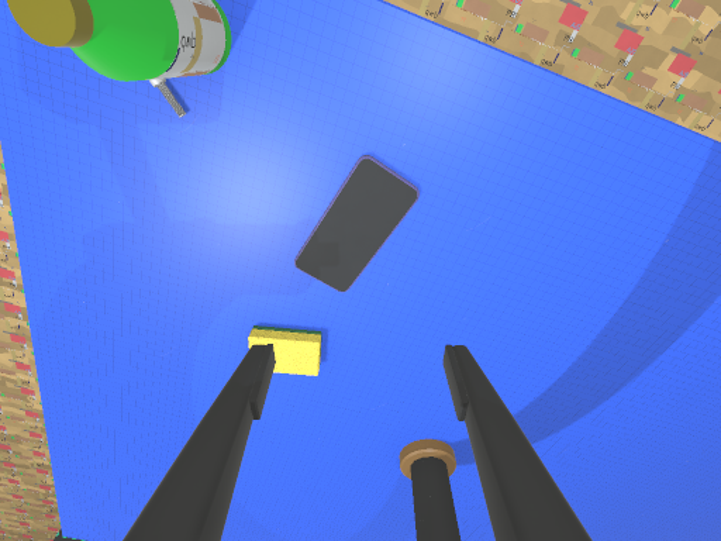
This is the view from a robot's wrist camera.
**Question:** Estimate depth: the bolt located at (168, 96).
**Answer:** 32.9 centimetres

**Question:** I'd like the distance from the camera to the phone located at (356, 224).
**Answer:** 38.8 centimetres

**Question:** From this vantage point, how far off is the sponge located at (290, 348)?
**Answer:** 45.6 centimetres

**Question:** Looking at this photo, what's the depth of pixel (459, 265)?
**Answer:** 41.9 centimetres

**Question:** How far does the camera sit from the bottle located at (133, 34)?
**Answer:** 20.1 centimetres

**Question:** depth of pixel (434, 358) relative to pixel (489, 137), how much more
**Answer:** 14.3 centimetres

